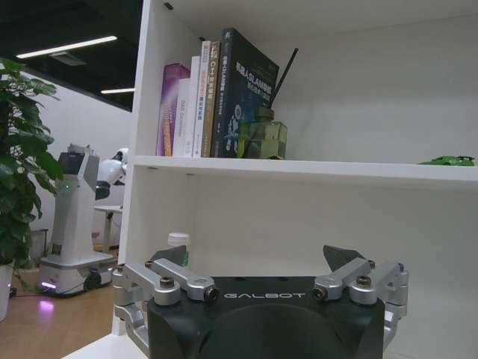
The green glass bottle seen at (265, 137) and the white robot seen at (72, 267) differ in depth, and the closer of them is the green glass bottle.
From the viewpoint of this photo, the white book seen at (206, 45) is 0.577 m away.
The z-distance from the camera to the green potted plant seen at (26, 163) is 2.046 m.
